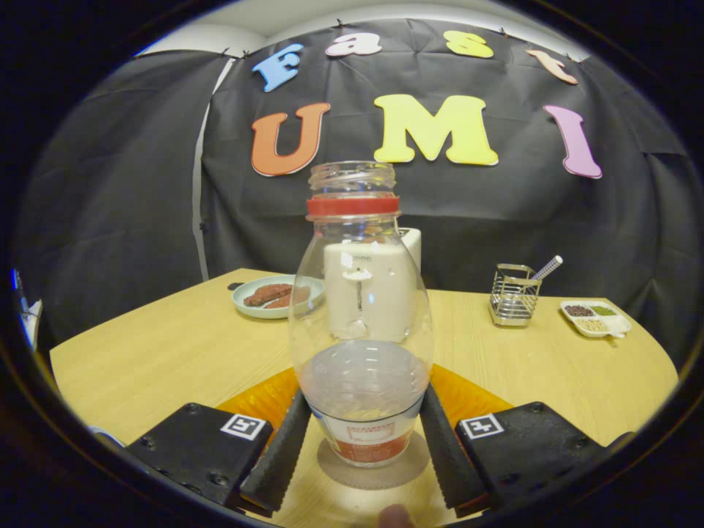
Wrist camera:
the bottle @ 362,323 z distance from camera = 0.08 meters.
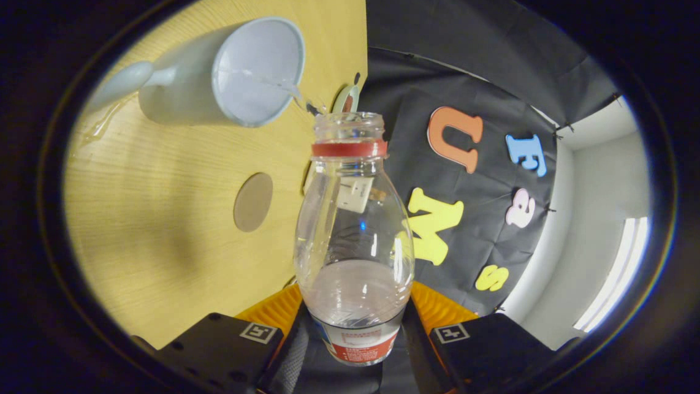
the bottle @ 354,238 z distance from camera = 0.08 meters.
